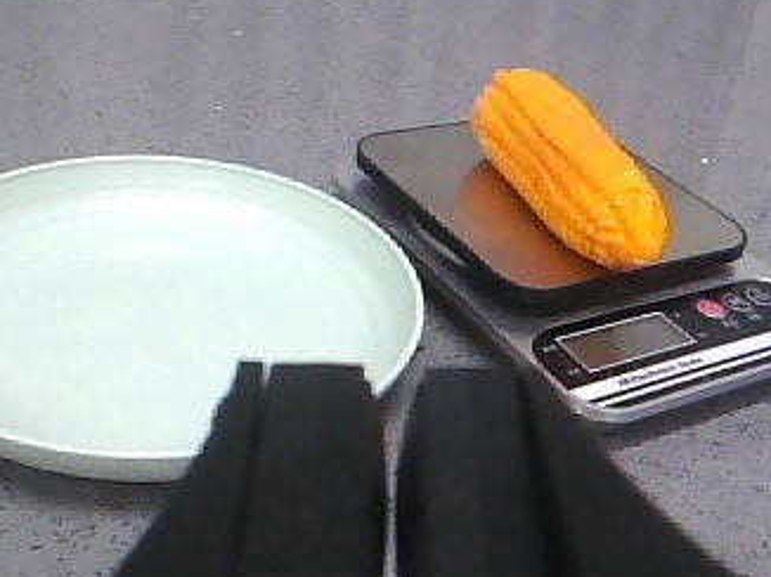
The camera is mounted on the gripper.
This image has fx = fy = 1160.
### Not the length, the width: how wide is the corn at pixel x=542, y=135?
45 millimetres

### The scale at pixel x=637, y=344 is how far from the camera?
442 millimetres

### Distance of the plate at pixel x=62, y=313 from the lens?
438 millimetres

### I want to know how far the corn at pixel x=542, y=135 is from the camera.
492 millimetres

